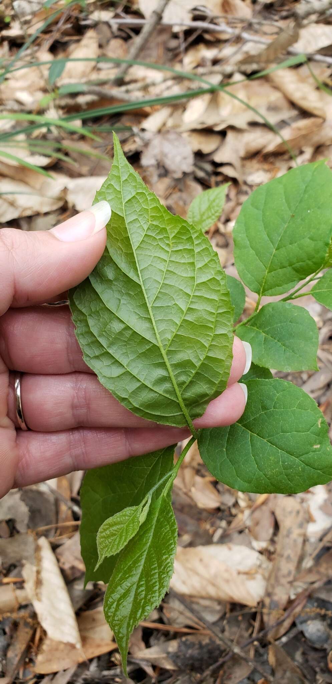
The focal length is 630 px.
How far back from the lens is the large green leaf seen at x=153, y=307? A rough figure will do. Around 19 centimetres
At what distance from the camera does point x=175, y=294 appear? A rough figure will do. Around 19 centimetres
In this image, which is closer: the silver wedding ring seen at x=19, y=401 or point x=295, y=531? The silver wedding ring seen at x=19, y=401
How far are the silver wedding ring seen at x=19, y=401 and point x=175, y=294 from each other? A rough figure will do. Around 9 centimetres
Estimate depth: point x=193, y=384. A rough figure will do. Around 20 centimetres
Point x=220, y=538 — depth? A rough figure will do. Around 31 centimetres
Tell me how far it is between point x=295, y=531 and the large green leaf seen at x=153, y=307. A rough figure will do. Around 18 centimetres
